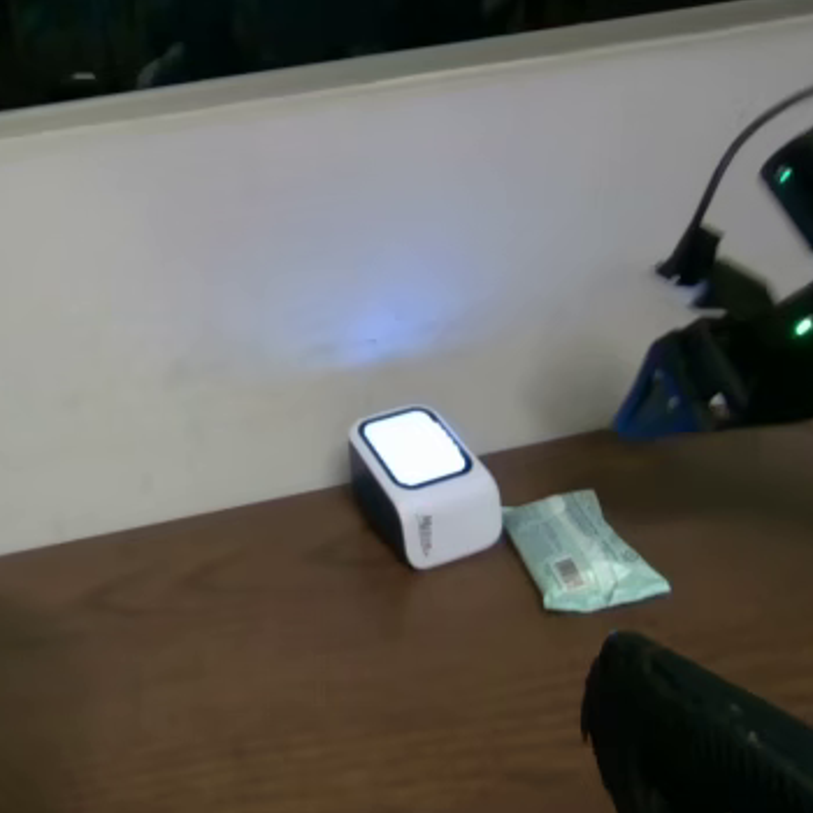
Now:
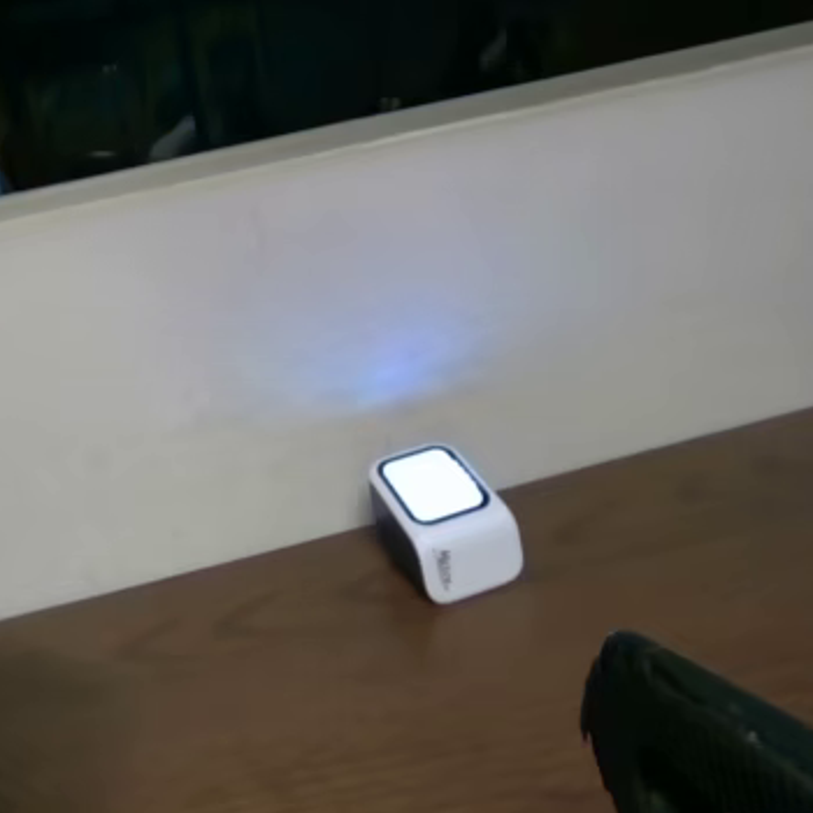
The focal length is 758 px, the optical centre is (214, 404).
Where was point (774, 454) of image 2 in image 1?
[754, 434]
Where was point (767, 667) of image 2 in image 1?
[737, 653]
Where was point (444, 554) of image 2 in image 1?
[426, 519]
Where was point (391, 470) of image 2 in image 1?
[372, 430]
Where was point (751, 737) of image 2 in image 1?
on the gripper
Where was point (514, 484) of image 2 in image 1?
[495, 449]
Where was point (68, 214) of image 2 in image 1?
[47, 141]
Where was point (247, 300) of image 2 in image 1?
[234, 246]
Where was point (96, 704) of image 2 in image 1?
[56, 658]
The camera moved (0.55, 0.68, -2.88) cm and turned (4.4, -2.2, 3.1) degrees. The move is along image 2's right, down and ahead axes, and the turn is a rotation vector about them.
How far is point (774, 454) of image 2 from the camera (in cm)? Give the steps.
In image 1: (754, 434)
Lens distortion: small
With the camera's turn undone = (754, 434) rotated by (-4.4, 2.2, -3.1) degrees = (804, 463)
Disparity in x = 804 - 774 = 30 px
Pixels from centre = 804 - 214 = 590 px
Depth = (focal length · move right - pixels from centre · move ahead) / disparity = (758 · 0.55 - 590 · (-2.88)) / 30 = (416.9 - (-1699.2)) / 30 = 2116.1 / 30 = 70.5 cm
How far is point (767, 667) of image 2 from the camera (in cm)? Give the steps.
In image 1: (737, 653)
Lens distortion: too large to triangulate
Depth ≈ 48.3 cm
